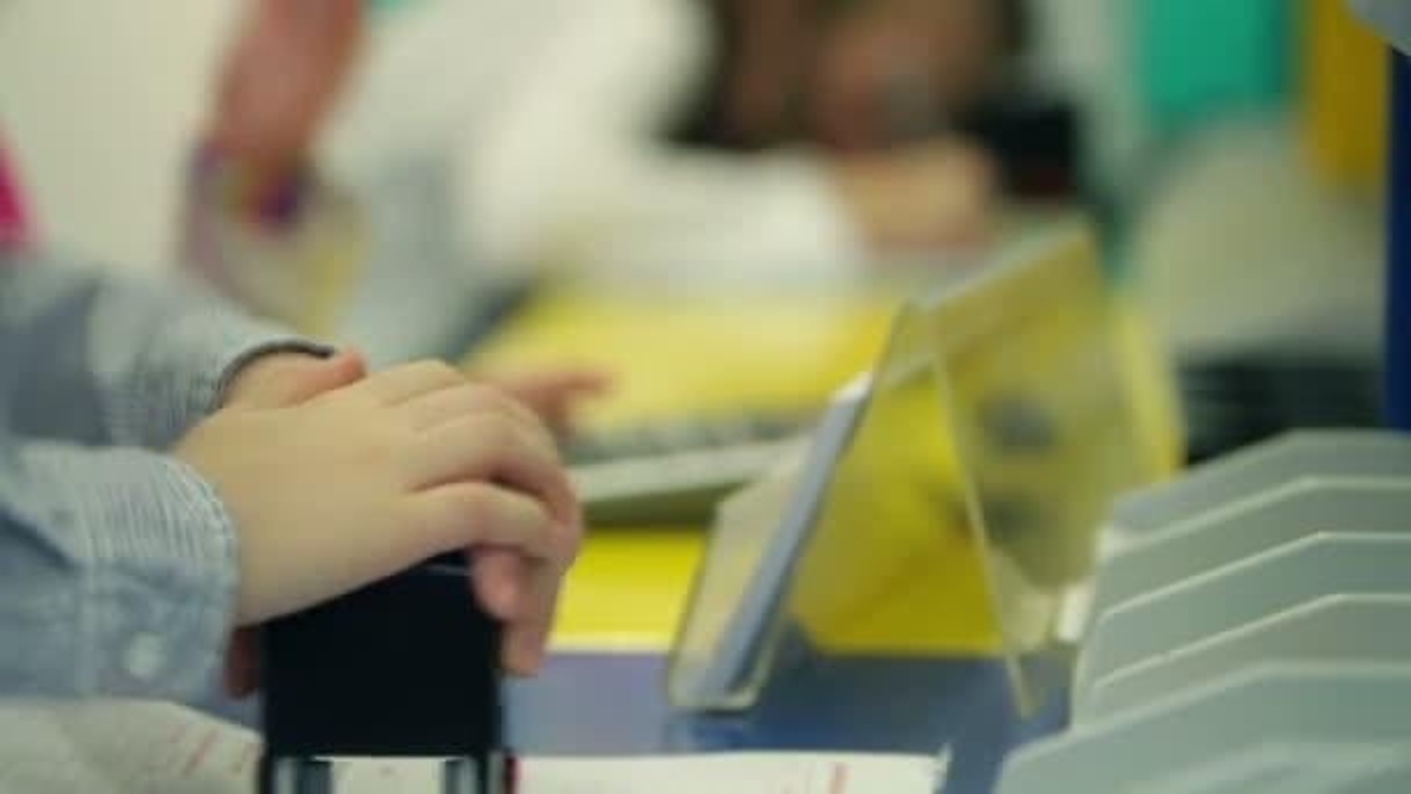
What distance separates the shirt cuff located at (145, 569) from the computer keyboard located at (676, 465) in cm? Leave out the unit.
61
Which lies at a shorter distance from the camera: the computer keyboard located at (676, 465) or the shirt cuff located at (145, 569)?
shirt cuff
